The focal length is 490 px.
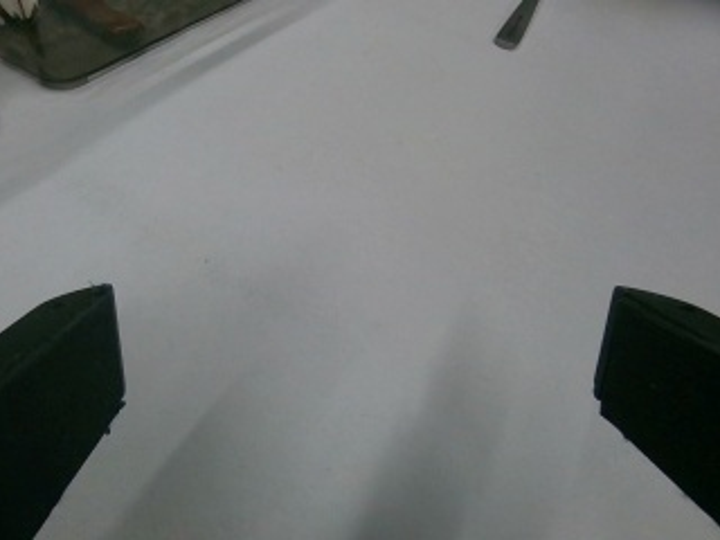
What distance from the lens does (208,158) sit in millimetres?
174

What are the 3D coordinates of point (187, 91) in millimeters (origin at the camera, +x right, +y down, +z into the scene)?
(-72, -75, 197)

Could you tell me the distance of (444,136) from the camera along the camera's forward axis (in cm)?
21.3

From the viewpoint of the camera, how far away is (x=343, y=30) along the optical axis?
0.842ft

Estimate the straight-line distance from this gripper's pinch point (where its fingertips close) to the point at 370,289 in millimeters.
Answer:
39

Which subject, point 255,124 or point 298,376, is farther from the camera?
point 255,124

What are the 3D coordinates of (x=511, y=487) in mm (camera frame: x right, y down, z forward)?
(37, 53, 123)

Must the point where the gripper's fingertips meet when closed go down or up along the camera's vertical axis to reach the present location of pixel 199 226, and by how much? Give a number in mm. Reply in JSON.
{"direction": "up", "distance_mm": 21}

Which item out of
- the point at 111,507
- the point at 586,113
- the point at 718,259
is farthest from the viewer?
the point at 586,113

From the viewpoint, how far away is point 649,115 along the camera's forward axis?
0.863 feet

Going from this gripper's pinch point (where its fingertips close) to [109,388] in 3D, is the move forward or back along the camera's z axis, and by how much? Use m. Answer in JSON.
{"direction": "back", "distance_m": 0.038}

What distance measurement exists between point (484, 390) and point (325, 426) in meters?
0.05

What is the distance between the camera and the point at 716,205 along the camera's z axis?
22.2 centimetres

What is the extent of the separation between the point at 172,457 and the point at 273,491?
0.97 inches

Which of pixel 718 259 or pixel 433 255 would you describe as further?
pixel 718 259

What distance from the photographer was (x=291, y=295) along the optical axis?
0.14m

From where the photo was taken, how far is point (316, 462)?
115mm

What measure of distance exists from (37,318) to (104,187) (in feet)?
0.33

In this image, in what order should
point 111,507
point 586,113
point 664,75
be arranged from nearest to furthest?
point 111,507 < point 586,113 < point 664,75

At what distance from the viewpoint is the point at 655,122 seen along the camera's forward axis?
0.26 m

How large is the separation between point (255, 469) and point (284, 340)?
35mm

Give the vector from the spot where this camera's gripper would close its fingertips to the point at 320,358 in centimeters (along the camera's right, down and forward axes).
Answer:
(-1.1, 1.8, 2.0)

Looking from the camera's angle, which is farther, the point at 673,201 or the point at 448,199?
the point at 673,201

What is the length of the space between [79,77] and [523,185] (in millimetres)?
182

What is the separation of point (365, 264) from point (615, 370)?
8.4 centimetres

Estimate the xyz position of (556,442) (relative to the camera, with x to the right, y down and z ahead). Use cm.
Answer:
(5.1, 4.5, 13.3)

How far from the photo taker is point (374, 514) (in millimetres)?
111
